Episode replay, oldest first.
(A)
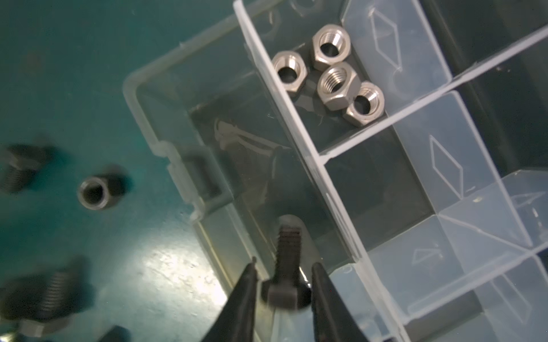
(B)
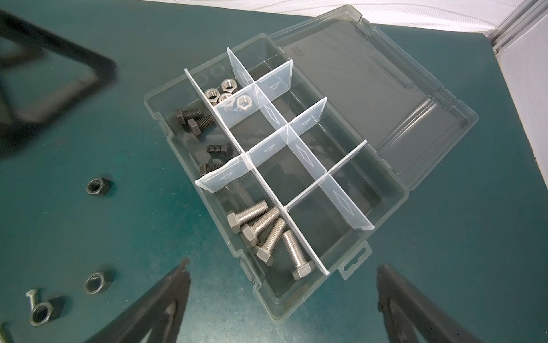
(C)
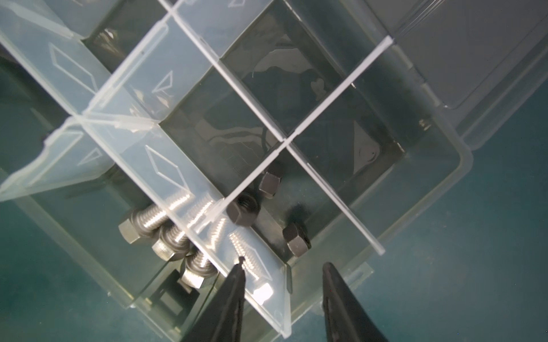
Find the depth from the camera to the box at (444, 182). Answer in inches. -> 4.4
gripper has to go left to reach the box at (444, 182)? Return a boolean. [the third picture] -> False
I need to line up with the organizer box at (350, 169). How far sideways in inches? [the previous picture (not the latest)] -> right: 4.1
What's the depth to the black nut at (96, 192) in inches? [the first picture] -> 5.3
